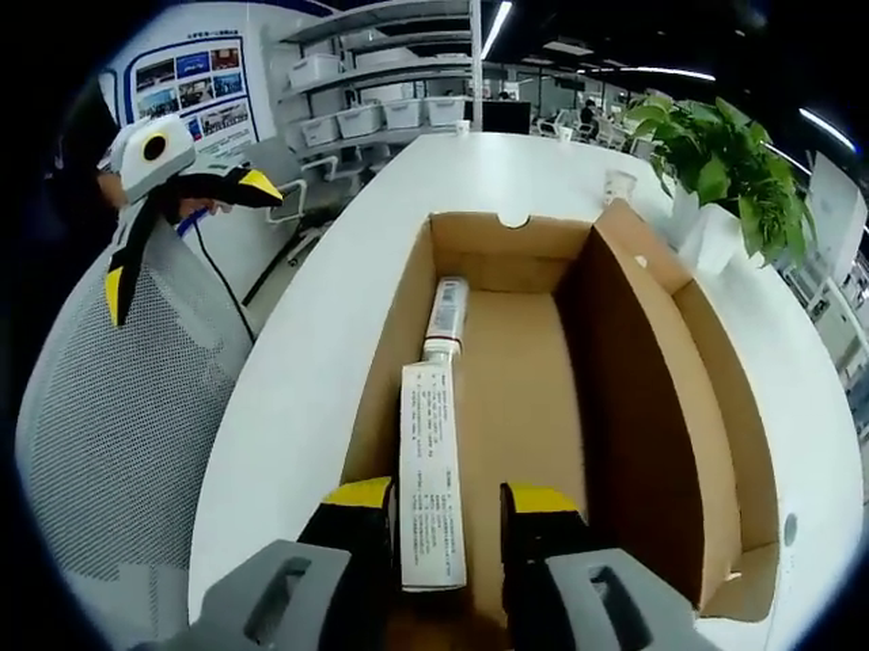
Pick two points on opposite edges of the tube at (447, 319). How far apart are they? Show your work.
Physical size ≈ 2.8 cm
Edge pixels: (430, 317), (463, 322)
Apparent size = sqrt((463 - 430)^2 + (322 - 317)^2) = 33 px
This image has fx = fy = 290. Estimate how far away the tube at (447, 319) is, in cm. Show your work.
Depth = focal length * physical size / apparent size = 290 * 2.8 / 33 = 24.6 cm
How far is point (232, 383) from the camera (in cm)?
24.8
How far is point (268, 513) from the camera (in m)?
0.16
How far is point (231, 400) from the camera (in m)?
0.22
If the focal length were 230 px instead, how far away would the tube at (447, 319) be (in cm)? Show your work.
Depth = focal length * physical size / apparent size = 230 * 2.8 / 33 = 19.5 cm
